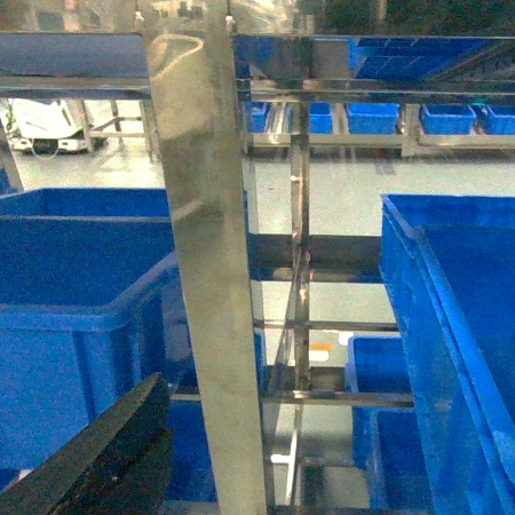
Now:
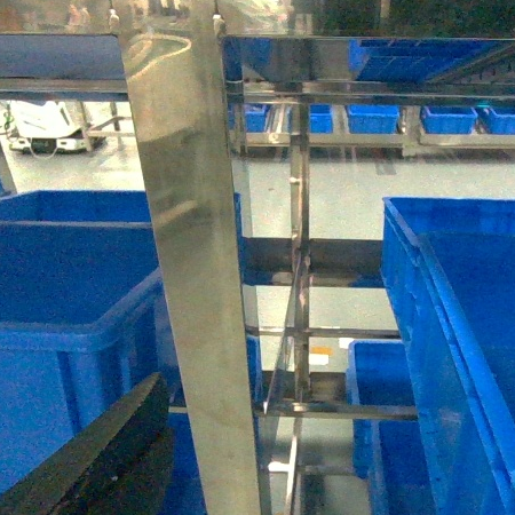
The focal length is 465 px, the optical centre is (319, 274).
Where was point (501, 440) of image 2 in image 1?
[487, 407]
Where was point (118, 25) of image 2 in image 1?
[142, 25]
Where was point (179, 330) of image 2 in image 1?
[191, 302]
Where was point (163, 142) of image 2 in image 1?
[179, 129]
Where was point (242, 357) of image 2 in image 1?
[248, 329]
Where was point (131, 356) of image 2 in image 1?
[140, 342]
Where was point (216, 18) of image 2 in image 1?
[228, 19]
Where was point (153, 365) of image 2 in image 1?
[161, 350]
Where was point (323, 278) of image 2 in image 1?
[323, 274]
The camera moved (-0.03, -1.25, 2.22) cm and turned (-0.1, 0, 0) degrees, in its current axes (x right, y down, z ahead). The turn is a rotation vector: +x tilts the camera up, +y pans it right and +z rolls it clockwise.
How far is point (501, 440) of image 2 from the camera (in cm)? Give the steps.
Match in image 1: (487, 407)
Lens distortion: small
Without the rotation = (487, 407) rotated by (0.1, 0, 0) degrees = (487, 406)
Parallax in y = 406 - 440 = -34 px
Pixels from centre = 406 - 274 = 132 px
Depth = (focal length × move down - pixels from centre × move ahead) / parallax = (465 × (-1.25) - 132 × 2.22) / (-34) = (-581.25 - 293.04) / (-34) = -874.29 / (-34) = 25.7 cm
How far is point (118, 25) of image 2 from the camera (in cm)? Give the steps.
Match in image 1: (142, 25)
Lens distortion: small
Without the rotation = (142, 25) rotated by (0.1, 0, 0) degrees = (142, 24)
Parallax in x = 142 - 118 = 24 px
Pixels from centre = 142 - 319 = -177 px
Depth = (focal length × move right - pixels from centre × move ahead) / parallax = (465 × (-0.03) - (-177) × 2.22) / 24 = (-13.95 - (-392.94)) / 24 = 378.99 / 24 = 15.8 cm
